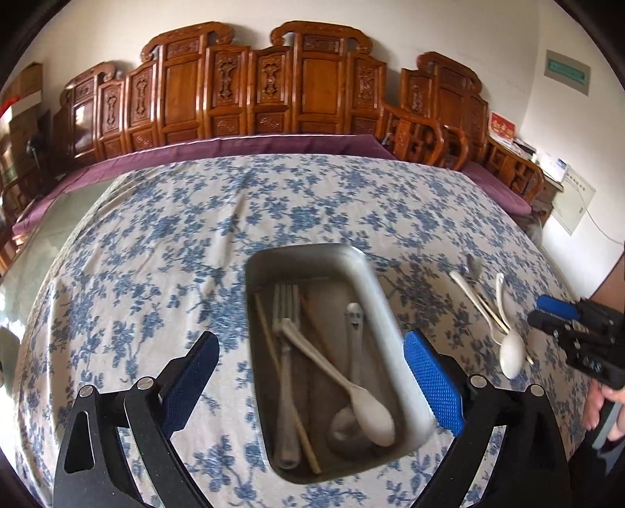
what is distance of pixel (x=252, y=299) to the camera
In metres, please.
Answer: Close to 0.245 metres.
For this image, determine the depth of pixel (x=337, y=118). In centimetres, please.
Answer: Roughly 104.5 centimetres.
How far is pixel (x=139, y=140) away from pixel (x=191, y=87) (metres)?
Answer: Close to 0.396 metres.
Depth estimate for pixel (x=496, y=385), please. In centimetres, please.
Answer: About 19.3 centimetres from the camera.
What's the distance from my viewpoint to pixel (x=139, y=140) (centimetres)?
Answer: It's 90.5 centimetres away.
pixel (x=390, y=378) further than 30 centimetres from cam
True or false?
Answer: false
